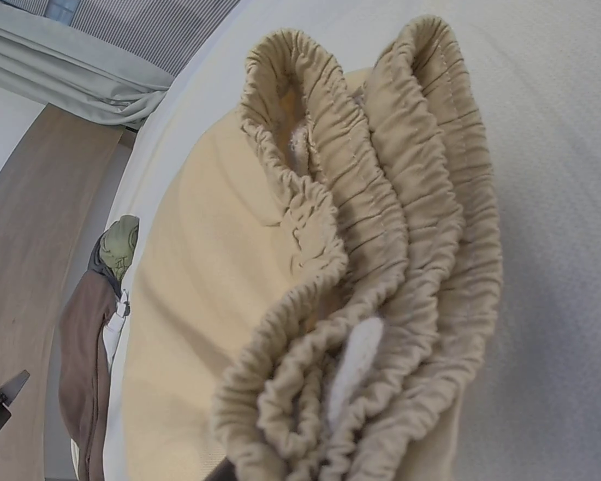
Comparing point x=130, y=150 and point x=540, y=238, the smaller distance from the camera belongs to point x=540, y=238.
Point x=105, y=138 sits 110.7 cm from the camera.
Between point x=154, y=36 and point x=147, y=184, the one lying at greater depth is point x=154, y=36.
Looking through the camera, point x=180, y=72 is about 112.5 cm away.
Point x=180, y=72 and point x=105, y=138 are 43.9 cm apart.
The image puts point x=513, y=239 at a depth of 6.5 cm.
